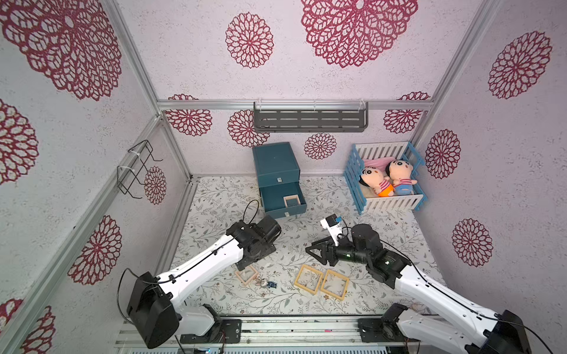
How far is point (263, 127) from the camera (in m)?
1.062
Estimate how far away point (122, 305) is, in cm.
46.9
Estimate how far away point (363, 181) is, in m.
1.049
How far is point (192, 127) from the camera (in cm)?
105.1
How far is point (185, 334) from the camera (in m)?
0.748
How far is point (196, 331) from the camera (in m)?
0.596
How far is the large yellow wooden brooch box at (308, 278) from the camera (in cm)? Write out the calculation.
Endpoints: (297, 273), (320, 284)
Real size: about 9.7 cm
Size in pixels = sqrt((320 - 297)^2 + (284 - 273)^2) = 25 px
Focal length: about 220 px
Depth = focal length * real size / size in pixels = 220 * 9.7 / 25 = 85.4 cm
